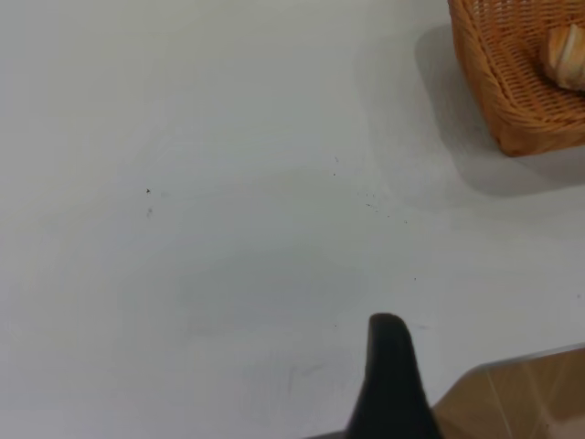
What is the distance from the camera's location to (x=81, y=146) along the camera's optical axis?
0.516 meters

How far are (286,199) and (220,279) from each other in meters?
0.090

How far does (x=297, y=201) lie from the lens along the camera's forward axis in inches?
19.06

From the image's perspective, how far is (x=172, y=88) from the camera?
0.544 m

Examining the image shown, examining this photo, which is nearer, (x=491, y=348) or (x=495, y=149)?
(x=491, y=348)

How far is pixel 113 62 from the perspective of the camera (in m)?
0.561

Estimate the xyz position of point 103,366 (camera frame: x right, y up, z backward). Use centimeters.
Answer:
(-14.7, -10.6, -42.6)

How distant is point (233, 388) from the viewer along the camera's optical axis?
41.5 cm

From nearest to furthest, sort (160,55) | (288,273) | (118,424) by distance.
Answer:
1. (118,424)
2. (288,273)
3. (160,55)

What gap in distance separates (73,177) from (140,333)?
16.2cm

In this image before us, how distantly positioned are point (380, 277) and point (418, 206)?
7.4 centimetres

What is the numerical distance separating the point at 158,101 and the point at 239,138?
0.300ft

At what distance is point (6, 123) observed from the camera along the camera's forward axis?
53.1cm

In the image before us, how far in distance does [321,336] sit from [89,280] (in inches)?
7.62

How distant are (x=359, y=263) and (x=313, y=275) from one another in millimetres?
39

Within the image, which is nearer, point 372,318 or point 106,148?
point 372,318

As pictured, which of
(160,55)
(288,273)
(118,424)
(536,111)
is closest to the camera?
(118,424)

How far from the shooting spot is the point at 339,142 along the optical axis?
0.511 metres

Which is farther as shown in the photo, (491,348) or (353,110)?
(353,110)

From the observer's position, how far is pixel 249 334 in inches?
17.02

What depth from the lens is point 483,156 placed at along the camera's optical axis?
49.9 cm

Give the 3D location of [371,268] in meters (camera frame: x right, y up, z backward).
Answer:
(0.059, -0.034, -0.453)

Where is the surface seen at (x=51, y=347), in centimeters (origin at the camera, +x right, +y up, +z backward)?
(-19.0, -9.3, -43.4)
